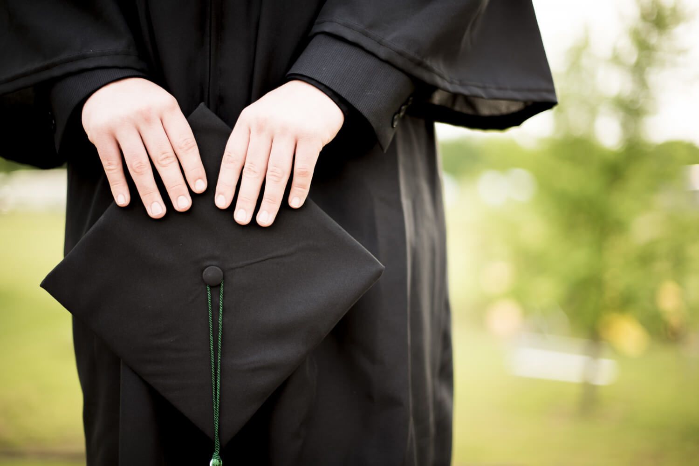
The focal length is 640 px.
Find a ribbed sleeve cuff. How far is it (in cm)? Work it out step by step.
Pixel: (358, 82)
Edge pixels: (307, 45), (402, 114)
Apparent span = √((402 - 307)² + (114 - 45)²) = 117 px
Physical span ≈ 11.8 cm
Distance = focal length × physical span / apparent span = 640 × 11.8 / 117 = 64.5 cm
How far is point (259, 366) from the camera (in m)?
0.615
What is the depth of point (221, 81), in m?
0.683
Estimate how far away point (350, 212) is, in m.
0.709
